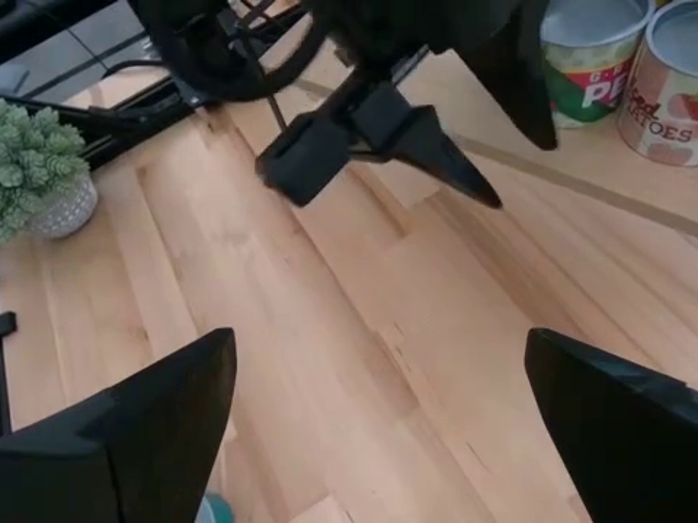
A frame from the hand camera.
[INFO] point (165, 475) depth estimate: 72 mm
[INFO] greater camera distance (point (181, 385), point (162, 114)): point (162, 114)
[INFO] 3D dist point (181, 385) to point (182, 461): 13 mm
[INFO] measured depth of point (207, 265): 486 mm
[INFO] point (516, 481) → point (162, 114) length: 566 mm
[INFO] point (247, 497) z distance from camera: 360 mm
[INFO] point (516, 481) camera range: 328 mm
